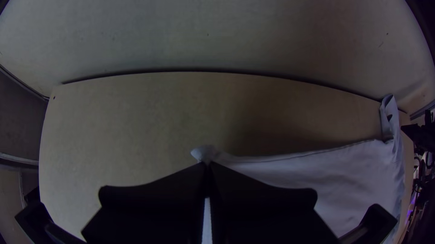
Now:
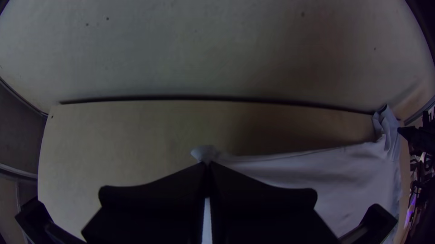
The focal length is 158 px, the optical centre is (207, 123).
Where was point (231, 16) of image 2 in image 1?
out of view
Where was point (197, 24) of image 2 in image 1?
out of view
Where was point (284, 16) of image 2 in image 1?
out of view
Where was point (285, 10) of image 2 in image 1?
out of view
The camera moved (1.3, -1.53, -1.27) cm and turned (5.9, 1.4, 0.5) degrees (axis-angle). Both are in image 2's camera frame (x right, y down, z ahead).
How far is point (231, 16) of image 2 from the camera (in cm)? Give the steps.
Same point in image 1: out of view, so can't triangulate
Depth by eye ~ 11.8 cm
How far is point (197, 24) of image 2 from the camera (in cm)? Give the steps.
Same point in image 1: out of view, so can't triangulate
Depth by eye ~ 12.8 cm
